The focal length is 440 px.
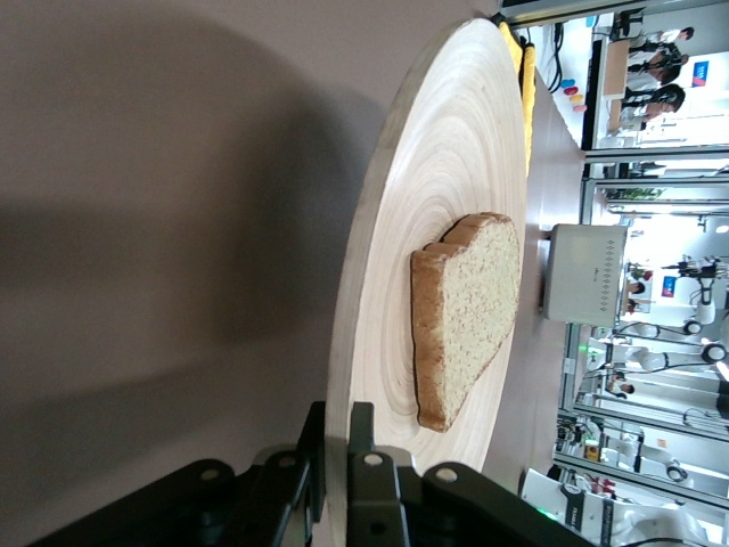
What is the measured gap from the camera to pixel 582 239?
1.07 meters

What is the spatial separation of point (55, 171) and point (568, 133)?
4.541ft

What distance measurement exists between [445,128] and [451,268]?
0.07 metres

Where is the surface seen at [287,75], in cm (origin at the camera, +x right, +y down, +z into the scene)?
(-4.8, -12.1, 26.3)

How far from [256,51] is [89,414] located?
0.649ft

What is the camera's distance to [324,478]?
13.9 cm

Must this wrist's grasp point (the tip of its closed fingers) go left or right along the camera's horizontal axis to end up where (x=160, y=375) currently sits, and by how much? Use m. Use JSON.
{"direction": "left", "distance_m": 0.088}

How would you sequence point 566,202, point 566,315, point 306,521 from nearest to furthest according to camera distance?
point 306,521 < point 566,315 < point 566,202

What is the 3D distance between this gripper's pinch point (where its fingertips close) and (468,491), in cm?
7.0

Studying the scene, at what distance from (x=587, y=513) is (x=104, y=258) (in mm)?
1213

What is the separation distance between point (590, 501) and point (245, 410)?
1108 millimetres

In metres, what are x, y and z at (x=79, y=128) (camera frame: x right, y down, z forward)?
(-0.111, -0.058, 0.168)

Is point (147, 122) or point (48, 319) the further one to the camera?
point (147, 122)

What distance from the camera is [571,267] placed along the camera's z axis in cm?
107.8

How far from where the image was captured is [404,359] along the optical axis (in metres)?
0.25

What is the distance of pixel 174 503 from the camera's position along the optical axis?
0.10 m

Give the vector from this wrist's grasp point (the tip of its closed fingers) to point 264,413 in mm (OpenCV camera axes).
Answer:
(-54, 21, 108)

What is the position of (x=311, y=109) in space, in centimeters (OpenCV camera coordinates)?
(-3.7, -10.9, 28.5)

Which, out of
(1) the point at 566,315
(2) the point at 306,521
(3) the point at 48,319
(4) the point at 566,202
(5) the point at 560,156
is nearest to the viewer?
(2) the point at 306,521

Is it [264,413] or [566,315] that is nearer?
[264,413]

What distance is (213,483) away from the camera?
10.7 cm

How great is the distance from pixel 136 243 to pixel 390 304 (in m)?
0.12

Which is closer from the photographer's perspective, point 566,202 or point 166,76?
point 166,76

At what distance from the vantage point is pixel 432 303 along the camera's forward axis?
0.794ft

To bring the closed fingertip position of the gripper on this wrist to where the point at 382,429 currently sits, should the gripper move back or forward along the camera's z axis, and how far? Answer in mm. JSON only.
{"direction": "forward", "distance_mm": 64}

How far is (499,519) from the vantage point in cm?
9.4

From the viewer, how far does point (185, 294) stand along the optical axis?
21.6 cm
